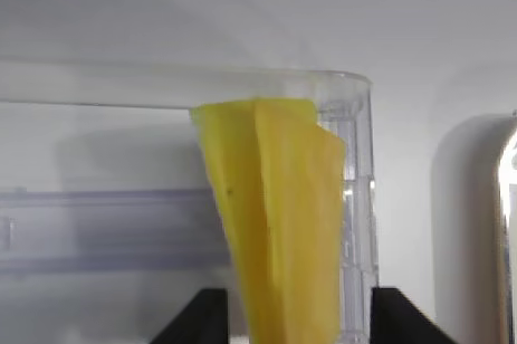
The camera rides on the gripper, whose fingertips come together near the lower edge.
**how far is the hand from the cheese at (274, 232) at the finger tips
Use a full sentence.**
The Euclidean distance from the gripper fingertips to the cheese at (274, 232) is 4.3 cm.

